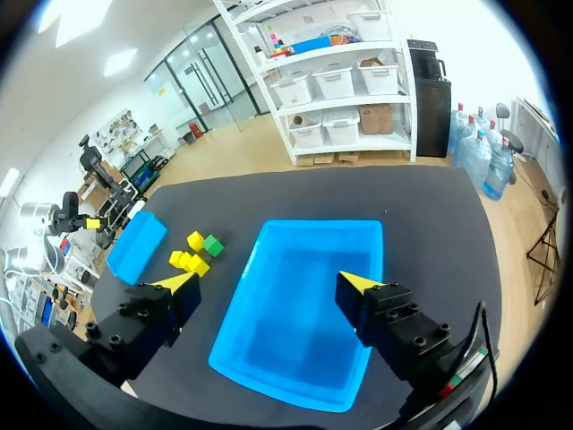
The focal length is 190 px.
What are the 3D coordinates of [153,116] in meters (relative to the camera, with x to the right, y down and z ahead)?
(-3.071, -2.333, 3.630)

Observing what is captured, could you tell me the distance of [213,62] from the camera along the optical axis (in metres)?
2.603

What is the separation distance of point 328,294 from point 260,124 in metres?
3.112

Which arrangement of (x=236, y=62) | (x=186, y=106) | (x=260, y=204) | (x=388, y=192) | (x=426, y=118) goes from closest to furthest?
(x=388, y=192)
(x=260, y=204)
(x=426, y=118)
(x=236, y=62)
(x=186, y=106)

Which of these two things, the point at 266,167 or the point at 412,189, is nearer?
the point at 412,189

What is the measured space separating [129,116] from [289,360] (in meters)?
5.105

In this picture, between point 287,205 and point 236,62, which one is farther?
point 236,62

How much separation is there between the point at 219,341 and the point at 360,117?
5.314ft

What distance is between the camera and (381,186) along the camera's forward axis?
33.3 cm

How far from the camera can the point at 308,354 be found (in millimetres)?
196

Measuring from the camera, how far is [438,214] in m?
0.242

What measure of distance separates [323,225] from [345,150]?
1371mm

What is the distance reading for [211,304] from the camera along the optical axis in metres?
0.307

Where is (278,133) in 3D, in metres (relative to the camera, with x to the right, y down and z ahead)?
(0.046, -1.007, 2.393)

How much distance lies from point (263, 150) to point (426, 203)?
215.1cm

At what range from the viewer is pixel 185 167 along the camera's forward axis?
307.0 cm

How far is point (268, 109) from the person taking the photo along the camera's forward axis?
319.3 cm

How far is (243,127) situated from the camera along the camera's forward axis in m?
3.178

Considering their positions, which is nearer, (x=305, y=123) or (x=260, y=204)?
(x=260, y=204)

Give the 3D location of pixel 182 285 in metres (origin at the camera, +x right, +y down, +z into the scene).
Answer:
(-0.044, 0.036, 0.077)

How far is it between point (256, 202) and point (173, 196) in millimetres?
434

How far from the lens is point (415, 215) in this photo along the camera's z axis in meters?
0.263

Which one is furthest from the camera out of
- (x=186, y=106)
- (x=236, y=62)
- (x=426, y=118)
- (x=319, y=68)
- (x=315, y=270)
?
(x=186, y=106)
